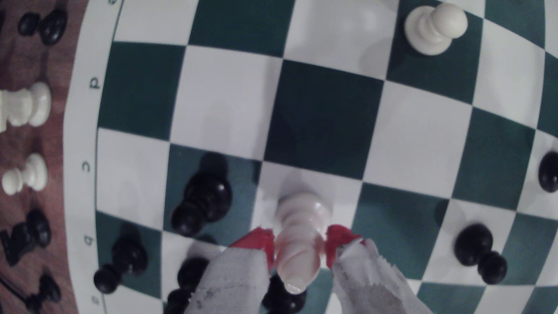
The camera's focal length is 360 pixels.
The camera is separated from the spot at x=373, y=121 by 12cm.
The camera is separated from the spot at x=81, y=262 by 15cm.
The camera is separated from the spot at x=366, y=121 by 12cm.
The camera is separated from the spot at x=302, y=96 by 12cm.
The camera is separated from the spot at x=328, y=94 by 12cm.
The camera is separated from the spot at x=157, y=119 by 13cm.
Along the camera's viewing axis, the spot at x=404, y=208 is 13cm out.
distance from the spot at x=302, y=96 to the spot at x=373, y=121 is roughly 3cm
